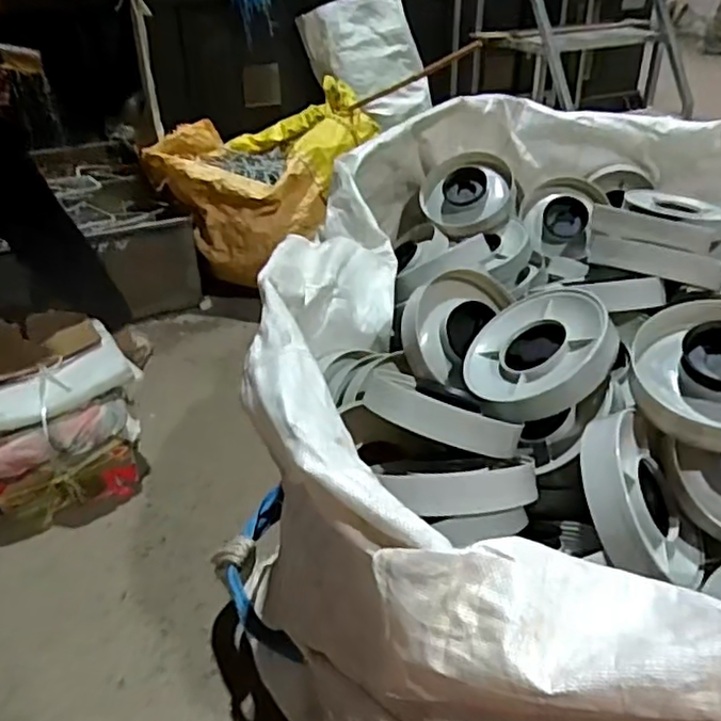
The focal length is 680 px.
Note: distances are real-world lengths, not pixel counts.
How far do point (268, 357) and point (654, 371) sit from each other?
1.179 ft

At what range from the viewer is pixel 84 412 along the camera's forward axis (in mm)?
1265

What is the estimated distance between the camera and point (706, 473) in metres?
0.605

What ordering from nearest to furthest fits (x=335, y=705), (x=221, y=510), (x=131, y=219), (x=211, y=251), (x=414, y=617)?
1. (x=414, y=617)
2. (x=335, y=705)
3. (x=221, y=510)
4. (x=211, y=251)
5. (x=131, y=219)

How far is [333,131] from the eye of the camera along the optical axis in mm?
1921

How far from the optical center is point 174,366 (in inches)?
70.54

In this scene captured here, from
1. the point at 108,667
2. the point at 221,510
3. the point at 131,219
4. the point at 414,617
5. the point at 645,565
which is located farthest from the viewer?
the point at 131,219

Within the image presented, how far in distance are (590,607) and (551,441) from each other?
275 millimetres

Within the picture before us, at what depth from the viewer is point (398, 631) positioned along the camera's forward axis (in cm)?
43.0

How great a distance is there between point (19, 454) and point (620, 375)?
1.056 metres

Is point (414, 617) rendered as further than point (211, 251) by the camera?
No

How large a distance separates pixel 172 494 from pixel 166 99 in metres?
1.740

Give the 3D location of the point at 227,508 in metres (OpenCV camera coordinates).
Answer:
(-0.247, 0.274, 1.257)

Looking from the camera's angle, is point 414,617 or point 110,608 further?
point 110,608

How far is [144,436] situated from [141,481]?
0.165m

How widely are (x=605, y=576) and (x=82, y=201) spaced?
2.172 metres

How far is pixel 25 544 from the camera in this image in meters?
1.289

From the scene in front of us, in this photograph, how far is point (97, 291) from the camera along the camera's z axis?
1543 mm

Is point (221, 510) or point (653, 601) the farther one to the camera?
point (221, 510)

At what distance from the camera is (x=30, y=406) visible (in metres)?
1.238

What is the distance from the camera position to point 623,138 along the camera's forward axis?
133.9 cm

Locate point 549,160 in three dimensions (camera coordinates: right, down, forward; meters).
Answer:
(0.382, -0.403, 1.365)

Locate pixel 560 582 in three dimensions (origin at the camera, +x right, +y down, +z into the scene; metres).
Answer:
(0.123, 0.137, 0.418)
